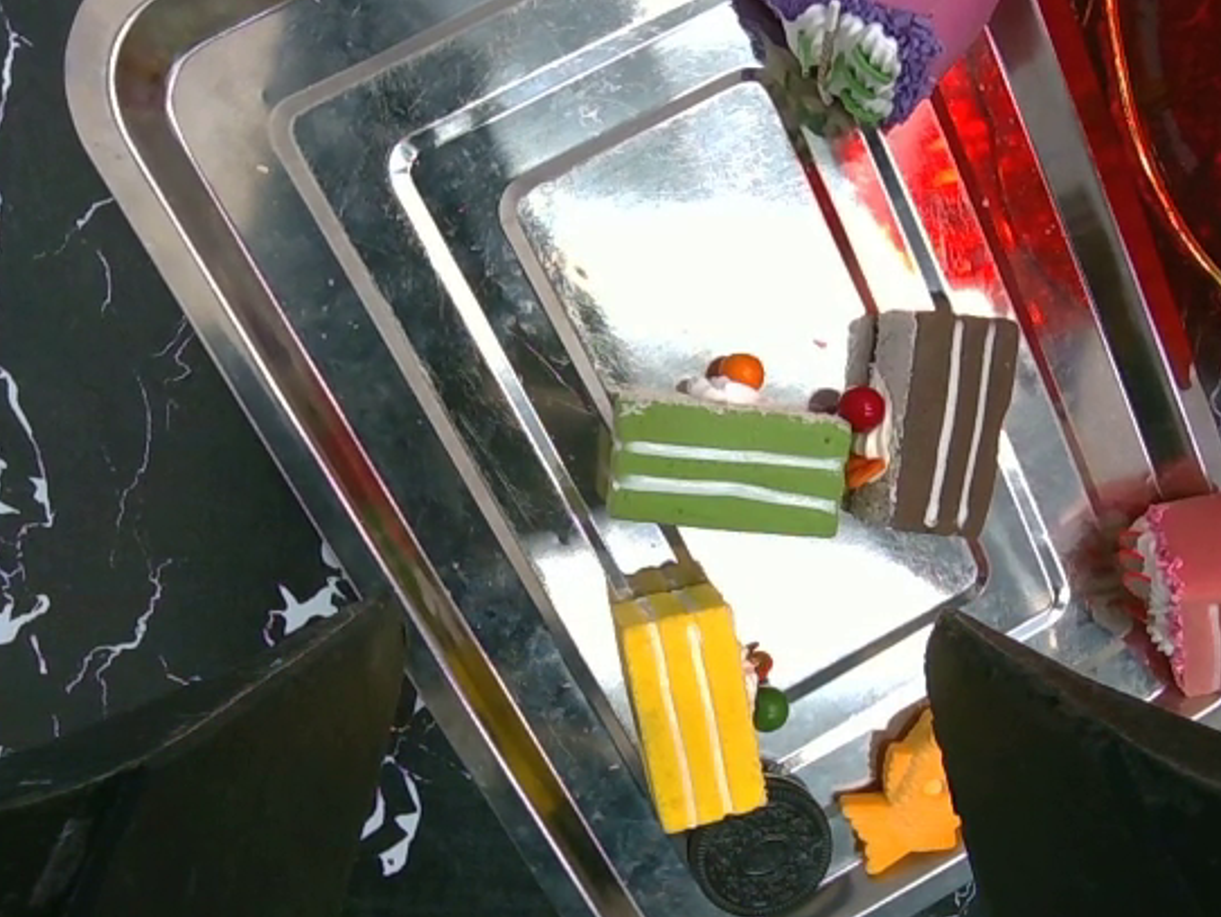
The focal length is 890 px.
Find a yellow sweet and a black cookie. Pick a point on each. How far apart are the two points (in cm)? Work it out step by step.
Yellow sweet: pixel (679, 650), depth ≈ 24.6 cm
Black cookie: pixel (760, 864), depth ≈ 27.7 cm
Difference across the image ≈ 7.7 cm
Depth difference = 27.7 − 24.6 = 3.1 cm
Distance = √(difference across the image² + depth difference²) = √(7.7² + 3.1²) = 8.3 cm
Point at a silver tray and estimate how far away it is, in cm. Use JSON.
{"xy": [444, 201], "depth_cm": 24.3}
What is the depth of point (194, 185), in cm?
23.1
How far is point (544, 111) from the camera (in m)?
0.243
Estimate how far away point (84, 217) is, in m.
0.230
